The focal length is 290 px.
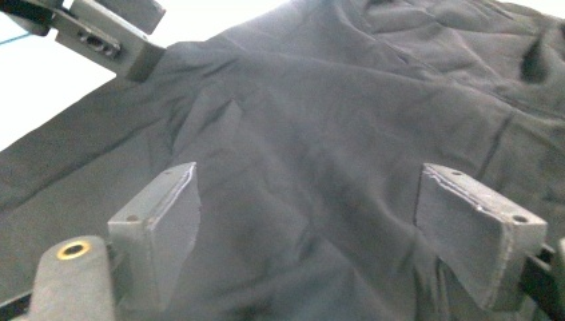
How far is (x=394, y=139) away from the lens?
0.588ft

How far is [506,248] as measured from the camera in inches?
2.41

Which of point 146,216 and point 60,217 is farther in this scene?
point 60,217

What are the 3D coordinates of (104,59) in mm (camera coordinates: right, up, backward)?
(-80, 46, -130)

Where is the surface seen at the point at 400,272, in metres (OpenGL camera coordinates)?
(0.055, -0.052, -0.136)

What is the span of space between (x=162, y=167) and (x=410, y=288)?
0.459 feet

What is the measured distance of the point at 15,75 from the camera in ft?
0.655

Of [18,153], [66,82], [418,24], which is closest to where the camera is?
[18,153]

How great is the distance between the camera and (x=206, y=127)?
0.178m

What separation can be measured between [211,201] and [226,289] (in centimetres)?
4.4

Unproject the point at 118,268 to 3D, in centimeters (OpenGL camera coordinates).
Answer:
(-3.4, -2.2, -5.9)

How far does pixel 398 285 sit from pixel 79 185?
168mm

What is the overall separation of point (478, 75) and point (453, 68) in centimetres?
1.8

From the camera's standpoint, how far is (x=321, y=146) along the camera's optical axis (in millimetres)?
174

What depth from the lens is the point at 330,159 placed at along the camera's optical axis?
0.169 meters

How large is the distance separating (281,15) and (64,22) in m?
0.170

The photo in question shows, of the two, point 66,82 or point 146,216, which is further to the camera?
point 66,82

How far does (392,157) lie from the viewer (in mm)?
171

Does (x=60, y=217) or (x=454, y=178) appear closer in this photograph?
(x=454, y=178)

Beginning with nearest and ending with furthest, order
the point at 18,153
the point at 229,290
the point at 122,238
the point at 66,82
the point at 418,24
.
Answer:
the point at 122,238 < the point at 229,290 < the point at 18,153 < the point at 66,82 < the point at 418,24

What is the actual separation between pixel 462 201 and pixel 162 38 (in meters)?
0.233

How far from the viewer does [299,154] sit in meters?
0.170

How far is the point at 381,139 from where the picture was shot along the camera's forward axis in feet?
0.586
